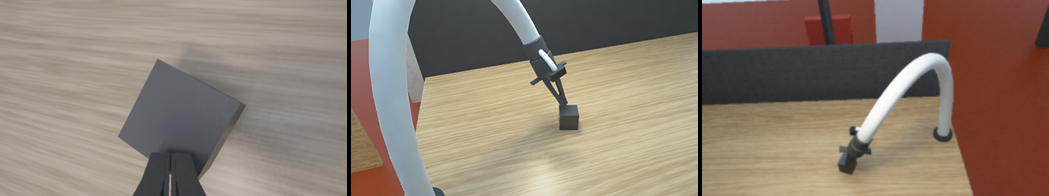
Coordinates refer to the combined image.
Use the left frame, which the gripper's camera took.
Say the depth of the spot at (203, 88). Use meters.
Maybe 0.142m.
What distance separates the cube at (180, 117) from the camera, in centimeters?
Looks like 14.6cm.
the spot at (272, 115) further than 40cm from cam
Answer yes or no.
no
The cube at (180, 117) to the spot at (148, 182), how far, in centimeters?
Best guess: 4.9cm.
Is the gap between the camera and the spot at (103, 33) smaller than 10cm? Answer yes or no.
no
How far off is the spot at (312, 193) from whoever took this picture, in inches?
I'd estimate 6.7in.
